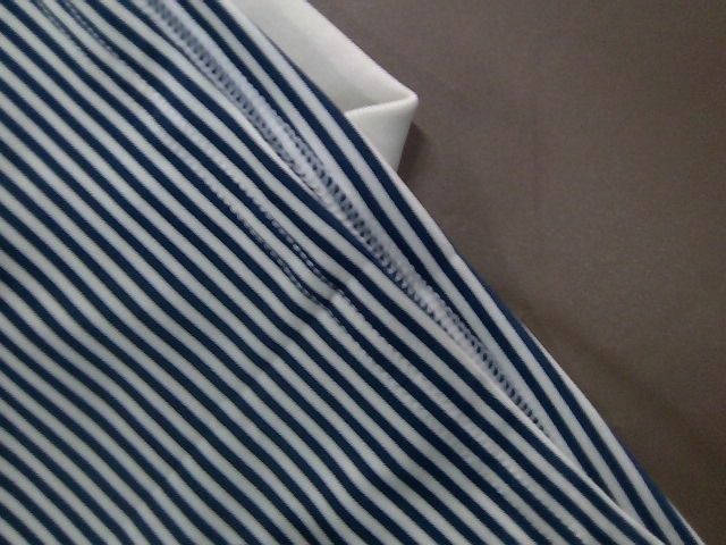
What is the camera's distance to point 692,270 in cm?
14.7

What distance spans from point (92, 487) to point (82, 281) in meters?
0.055

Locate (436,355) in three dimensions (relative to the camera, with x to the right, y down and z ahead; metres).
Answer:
(0.019, 0.022, 0.138)

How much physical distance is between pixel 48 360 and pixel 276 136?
0.086 m

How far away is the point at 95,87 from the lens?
0.474 ft

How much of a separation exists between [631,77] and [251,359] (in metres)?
0.133

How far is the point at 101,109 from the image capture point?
144 mm

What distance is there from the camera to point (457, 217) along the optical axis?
0.492 feet

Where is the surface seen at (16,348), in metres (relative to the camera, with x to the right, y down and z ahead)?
(-0.093, 0.021, 0.140)

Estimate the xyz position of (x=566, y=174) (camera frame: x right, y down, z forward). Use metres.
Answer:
(0.058, -0.028, 0.150)

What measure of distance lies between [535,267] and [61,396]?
0.135 metres

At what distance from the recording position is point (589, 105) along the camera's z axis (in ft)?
0.493

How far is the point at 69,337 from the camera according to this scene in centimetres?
14.0

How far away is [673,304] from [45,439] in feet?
0.578

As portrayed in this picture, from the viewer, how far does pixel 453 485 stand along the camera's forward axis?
137 mm

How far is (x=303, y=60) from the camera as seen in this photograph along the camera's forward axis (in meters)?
0.141

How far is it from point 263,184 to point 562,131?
86mm

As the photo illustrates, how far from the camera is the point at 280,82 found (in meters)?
0.140
